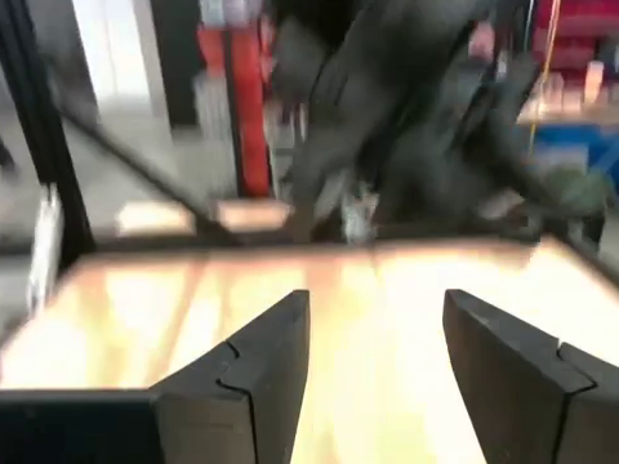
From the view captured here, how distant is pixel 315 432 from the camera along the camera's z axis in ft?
1.133

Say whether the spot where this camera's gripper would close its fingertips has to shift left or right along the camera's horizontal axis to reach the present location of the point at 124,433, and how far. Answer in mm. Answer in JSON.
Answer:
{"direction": "left", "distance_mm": 33}

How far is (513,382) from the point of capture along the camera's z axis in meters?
0.069

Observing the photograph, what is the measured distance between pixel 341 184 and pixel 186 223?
54.3 cm

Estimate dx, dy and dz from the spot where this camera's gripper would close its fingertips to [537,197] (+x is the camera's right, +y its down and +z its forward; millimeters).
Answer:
(103, -37, 104)

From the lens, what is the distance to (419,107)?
0.710 feet

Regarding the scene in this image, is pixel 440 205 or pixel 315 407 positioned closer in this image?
pixel 440 205

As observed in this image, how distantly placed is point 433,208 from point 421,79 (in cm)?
6.7

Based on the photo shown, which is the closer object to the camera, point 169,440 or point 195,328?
point 169,440

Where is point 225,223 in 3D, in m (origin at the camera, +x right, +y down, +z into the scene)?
(-0.126, -0.013, 0.636)

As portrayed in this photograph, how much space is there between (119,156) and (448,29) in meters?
0.489

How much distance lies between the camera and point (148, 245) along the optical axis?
0.645 m

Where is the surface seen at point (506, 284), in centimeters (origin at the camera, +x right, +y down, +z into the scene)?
(25.8, 6.8, 52.8)

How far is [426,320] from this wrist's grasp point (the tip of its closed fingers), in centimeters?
39.1

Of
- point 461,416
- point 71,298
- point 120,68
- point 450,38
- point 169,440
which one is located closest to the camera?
point 169,440

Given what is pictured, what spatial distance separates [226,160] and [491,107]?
263.6cm

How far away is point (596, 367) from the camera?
0.061 meters

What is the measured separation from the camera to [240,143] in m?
2.610

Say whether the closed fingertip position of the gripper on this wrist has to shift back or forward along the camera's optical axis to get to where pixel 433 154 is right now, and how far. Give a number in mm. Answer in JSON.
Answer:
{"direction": "forward", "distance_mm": 92}

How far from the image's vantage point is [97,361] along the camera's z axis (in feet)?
1.437

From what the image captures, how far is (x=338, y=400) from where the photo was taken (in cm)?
37.5

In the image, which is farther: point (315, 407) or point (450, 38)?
point (315, 407)

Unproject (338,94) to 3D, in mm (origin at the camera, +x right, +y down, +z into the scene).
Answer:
(16, -76, 230)

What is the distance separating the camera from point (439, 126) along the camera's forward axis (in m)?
0.220

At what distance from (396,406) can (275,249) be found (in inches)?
12.90

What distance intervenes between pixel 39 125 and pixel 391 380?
20.66 inches

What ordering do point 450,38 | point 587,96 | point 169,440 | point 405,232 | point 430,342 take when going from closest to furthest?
point 169,440
point 450,38
point 430,342
point 405,232
point 587,96
